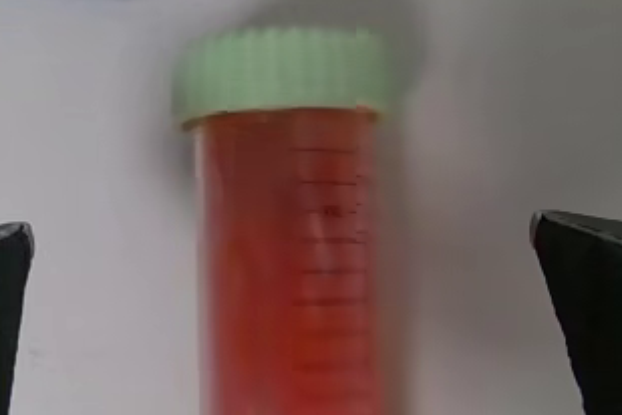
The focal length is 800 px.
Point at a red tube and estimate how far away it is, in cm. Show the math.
Position in the image: (290, 363)
Opposite edges: (200, 307), (379, 304)
Apparent size = √((379 − 200)² + (307 − 304)²) = 179 px
Real size ≈ 2.8 cm
Distance from the camera = focal length × real size / apparent size = 800 × 2.8 / 179 = 12.5 cm
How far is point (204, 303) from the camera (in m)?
0.127
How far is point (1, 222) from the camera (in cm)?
15.3
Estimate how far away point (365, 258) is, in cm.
12.3
